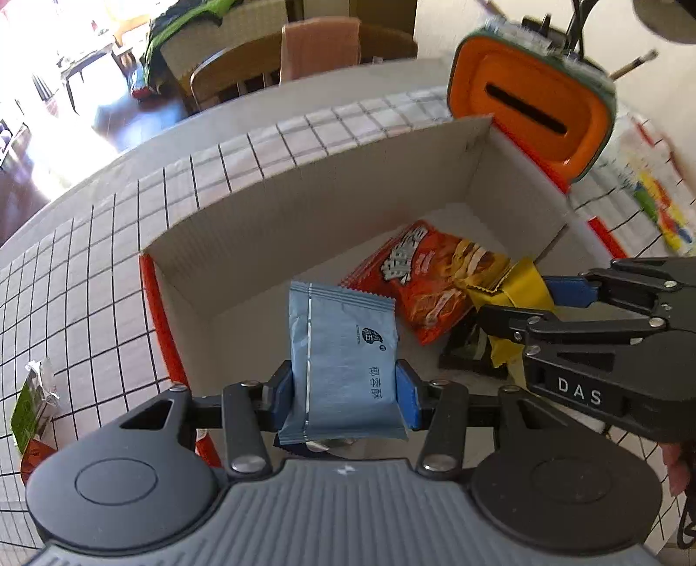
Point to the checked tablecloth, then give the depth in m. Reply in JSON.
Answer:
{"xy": [87, 261], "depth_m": 0.292}

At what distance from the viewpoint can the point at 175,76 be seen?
1.272 metres

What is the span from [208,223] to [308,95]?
0.323m

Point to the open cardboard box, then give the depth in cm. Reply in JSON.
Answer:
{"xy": [305, 213], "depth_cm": 22.3}

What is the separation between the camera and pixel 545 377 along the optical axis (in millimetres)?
104

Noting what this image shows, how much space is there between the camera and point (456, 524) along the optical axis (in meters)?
0.042

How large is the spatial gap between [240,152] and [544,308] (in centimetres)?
35.1

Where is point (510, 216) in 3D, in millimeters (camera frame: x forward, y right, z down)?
(257, 147, -66)

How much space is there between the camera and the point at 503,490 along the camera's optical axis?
4.7cm

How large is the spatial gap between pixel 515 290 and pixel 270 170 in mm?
276

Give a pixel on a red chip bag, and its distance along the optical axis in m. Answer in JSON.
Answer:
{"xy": [418, 279], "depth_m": 0.226}

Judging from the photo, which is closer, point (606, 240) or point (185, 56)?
point (606, 240)

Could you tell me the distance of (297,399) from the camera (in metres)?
0.132

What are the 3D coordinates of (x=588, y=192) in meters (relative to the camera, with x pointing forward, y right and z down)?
(0.326, 0.320, -0.128)

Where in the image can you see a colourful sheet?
(657, 205)

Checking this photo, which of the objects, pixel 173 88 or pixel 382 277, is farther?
pixel 173 88

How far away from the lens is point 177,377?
0.449ft

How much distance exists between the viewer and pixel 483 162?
0.253 m

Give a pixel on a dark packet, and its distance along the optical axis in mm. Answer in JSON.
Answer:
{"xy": [468, 353], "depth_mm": 223}

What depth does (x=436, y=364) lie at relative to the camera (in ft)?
0.780

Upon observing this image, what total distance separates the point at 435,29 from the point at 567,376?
110.5 cm

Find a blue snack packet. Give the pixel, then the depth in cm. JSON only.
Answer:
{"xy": [344, 357], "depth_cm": 14.8}

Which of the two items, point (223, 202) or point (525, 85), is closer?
point (223, 202)
